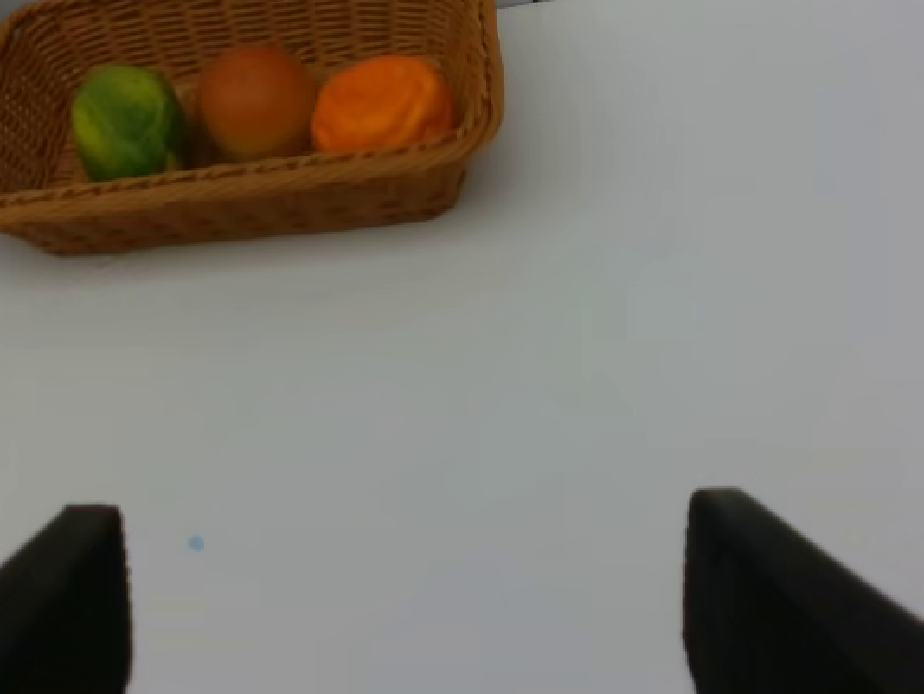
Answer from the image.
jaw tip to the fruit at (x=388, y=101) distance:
414 millimetres
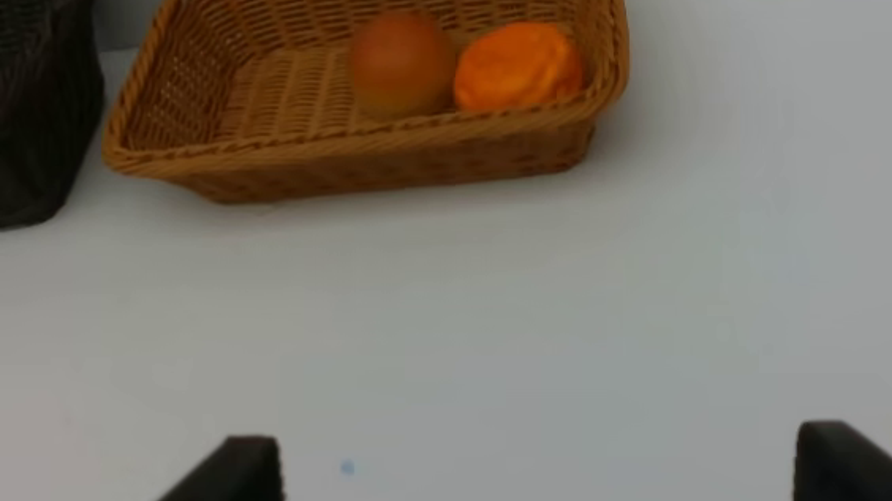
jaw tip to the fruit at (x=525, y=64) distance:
414 millimetres
